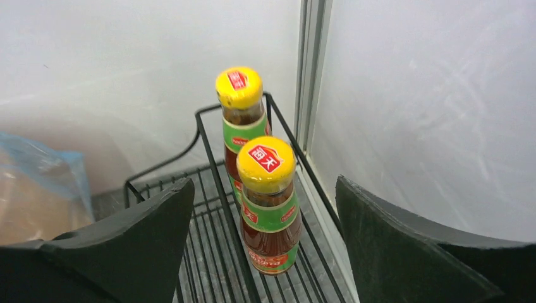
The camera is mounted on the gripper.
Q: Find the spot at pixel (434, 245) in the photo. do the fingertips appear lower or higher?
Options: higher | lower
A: higher
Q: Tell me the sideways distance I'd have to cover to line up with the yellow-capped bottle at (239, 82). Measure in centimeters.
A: 1.8 cm left
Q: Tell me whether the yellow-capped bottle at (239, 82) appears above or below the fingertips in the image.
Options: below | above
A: above
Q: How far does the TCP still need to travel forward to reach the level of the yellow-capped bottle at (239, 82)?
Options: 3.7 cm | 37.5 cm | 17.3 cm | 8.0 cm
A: 8.0 cm
